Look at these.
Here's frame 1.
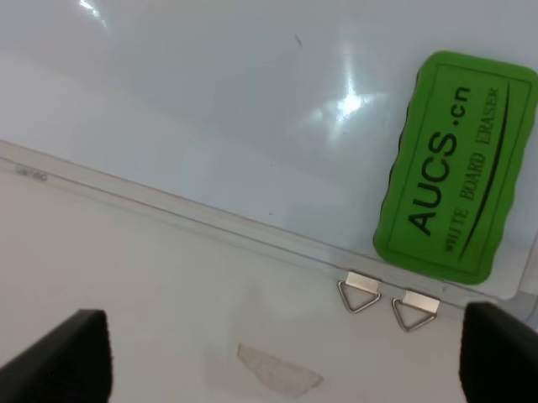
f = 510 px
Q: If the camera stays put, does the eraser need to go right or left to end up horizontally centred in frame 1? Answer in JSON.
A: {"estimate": "left"}
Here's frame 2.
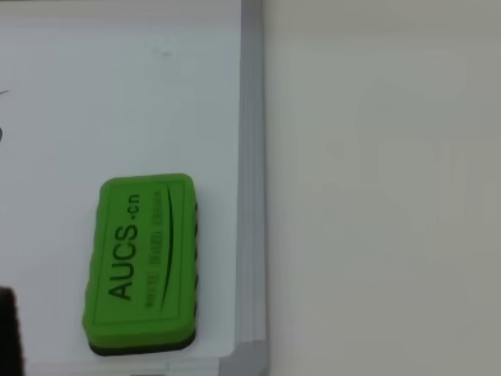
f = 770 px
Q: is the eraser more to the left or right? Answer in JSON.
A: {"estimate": "left"}
